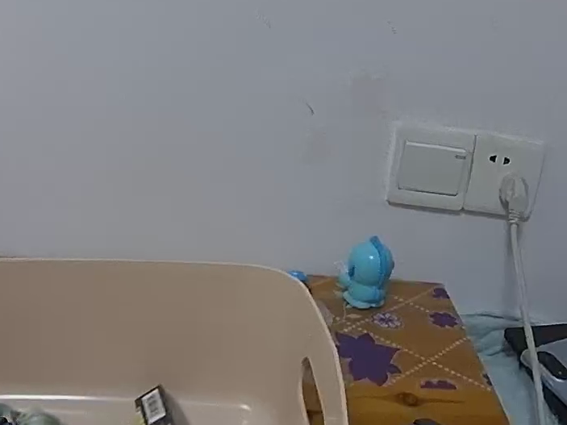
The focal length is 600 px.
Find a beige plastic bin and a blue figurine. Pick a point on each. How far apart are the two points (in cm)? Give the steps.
Beige plastic bin: at (77, 339), depth: about 43.2 cm
Blue figurine: at (364, 284), depth: about 59.5 cm
Gap in the image plane: about 25.2 cm
Depth gap = 59.5 - 43.2 = 16.3 cm
Straight-line distance = sqrt(gap in the image plane^2 + depth gap^2) = sqrt(25.2^2 + 16.3^2) = 30.0 cm
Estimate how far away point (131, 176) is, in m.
0.632
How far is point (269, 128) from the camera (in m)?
0.601
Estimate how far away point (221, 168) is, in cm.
62.4
